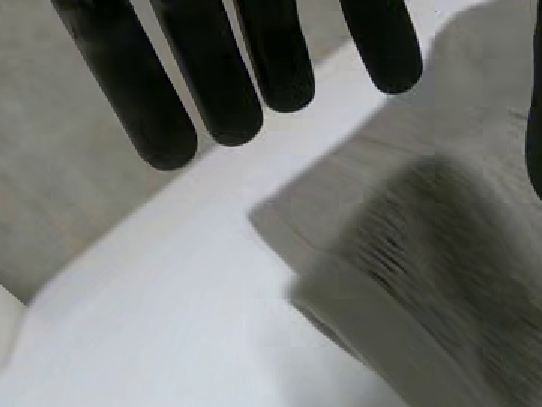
Input: Determine the distance from the surface at column 227, row 364 to the surface at column 248, row 395. Measure in centimetres. A rough figure will do. Use a full sentence.
Output: A straight line from the surface at column 227, row 364 to the surface at column 248, row 395 would be 4 cm long.
Input: From the camera's point of view, how much farther is the surface at column 263, row 247 than the surface at column 227, row 364, in centimetres? A rough figure will do. Use a full sentence.
Output: The offset in depth of the surface at column 263, row 247 relative to the surface at column 227, row 364 is 8 cm.
Input: As seen in the photo, which lies farther from the camera: the surface at column 8, row 83 or the surface at column 248, row 395? Use a full sentence.
Output: Looking at the surface at column 8, row 83 and the surface at column 248, row 395, the one further back is the surface at column 8, row 83.
Input: For this image, determine the depth of the surface at column 382, row 128. Measure in centimetres. A rough figure will do. Use a full sentence.
Output: The range from the camera to the surface at column 382, row 128 is 43 cm.
Input: For this image, determine the depth of the surface at column 126, row 180. Measure in centimetres. A rough figure will do. Use a full sentence.
Output: In camera coordinates, the surface at column 126, row 180 has a depth of 71 cm.
Input: Tell me the distance from the viewpoint to the surface at column 6, row 128. Measure in centimetres. A rough figure will do. Use a full sentence.
Output: Seen from the camera, the surface at column 6, row 128 lies at a depth of 67 cm.
